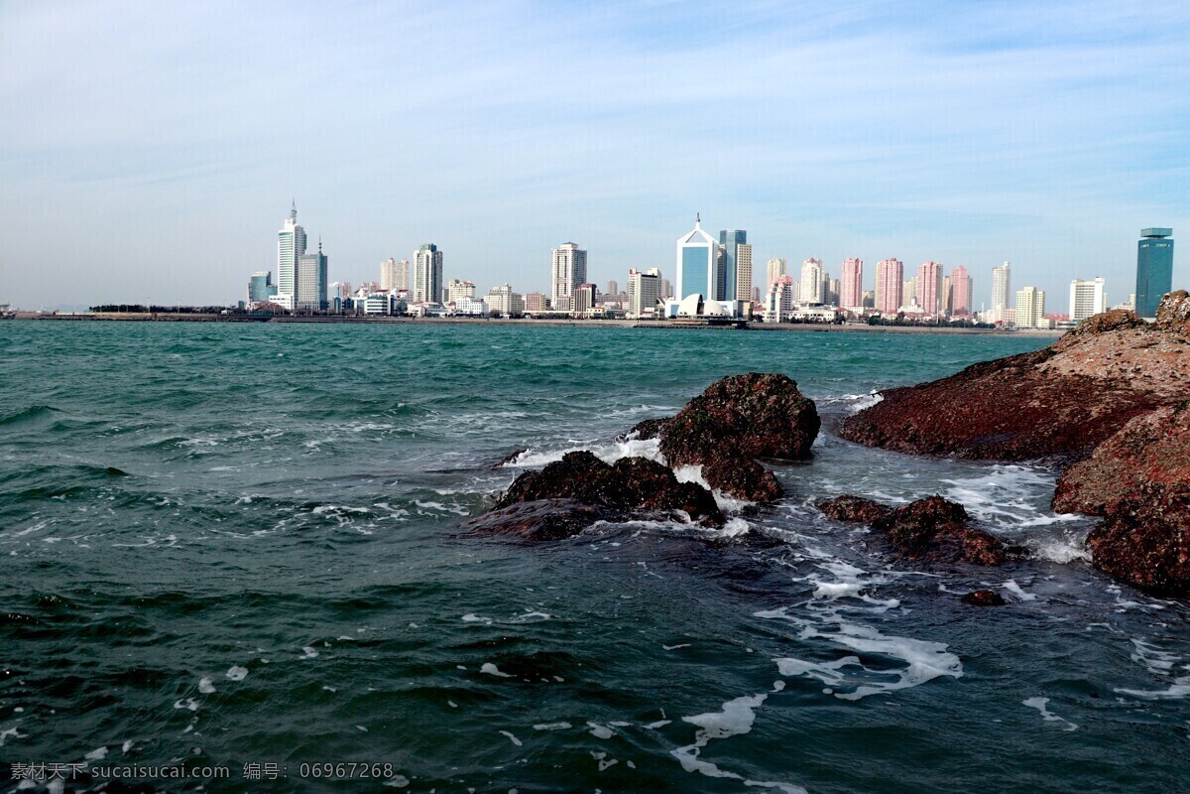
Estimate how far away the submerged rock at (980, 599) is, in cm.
757.8
